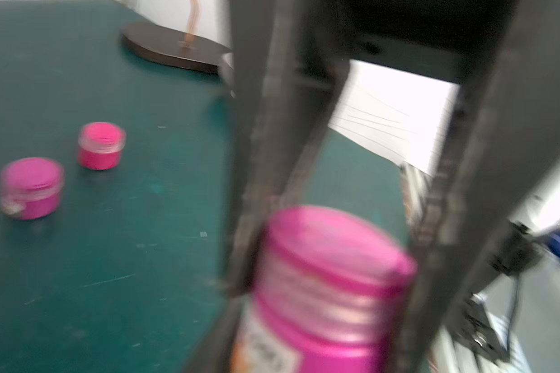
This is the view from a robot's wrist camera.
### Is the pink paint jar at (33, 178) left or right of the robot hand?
left

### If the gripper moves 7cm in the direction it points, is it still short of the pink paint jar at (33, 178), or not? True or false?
True.

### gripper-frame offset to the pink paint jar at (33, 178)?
20.5cm to the left; 3.8cm down; 13.2cm forward.

